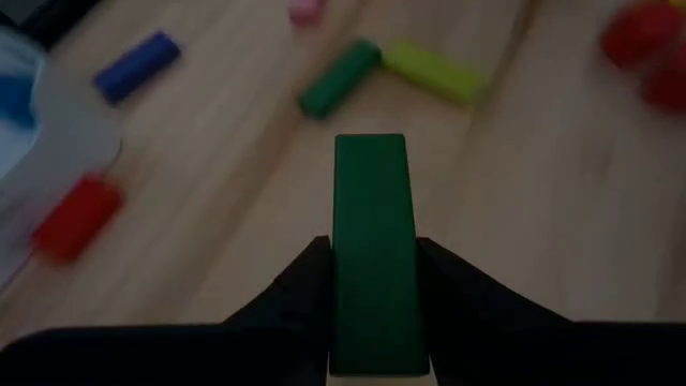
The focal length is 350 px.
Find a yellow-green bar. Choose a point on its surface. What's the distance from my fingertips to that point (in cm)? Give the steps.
Where the fingertips would meet: pixel (377, 256), depth ≈ 11.0 cm
Yellow-green bar: pixel (453, 80), depth ≈ 25.3 cm
Ahead = object depth − fingertip depth = 25.3 − 11.0 = 14.3 cm
Right of the fingertips ≈ 6.9 cm
Down from the fingertips ≈ -10.3 cm
Straight-line distance = √(ahead² + right² + down²) = √(14.3² + 6.9² + (-10.3)²) = 18.9 cm
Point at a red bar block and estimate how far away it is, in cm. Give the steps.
Position in the image: (72, 225)
Edge pixels: (59, 203), (95, 235)
Span in the image = √((95 − 59)² + (235 − 203)²) = 48 px
Physical span ≈ 3.4 cm
Distance = focal length × physical span / span in the image = 350 × 3.4 / 48 = 24.8 cm
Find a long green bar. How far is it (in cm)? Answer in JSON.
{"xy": [379, 349], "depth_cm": 8.1}
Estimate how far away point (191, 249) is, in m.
0.241
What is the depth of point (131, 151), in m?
0.279
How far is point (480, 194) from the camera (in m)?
0.230
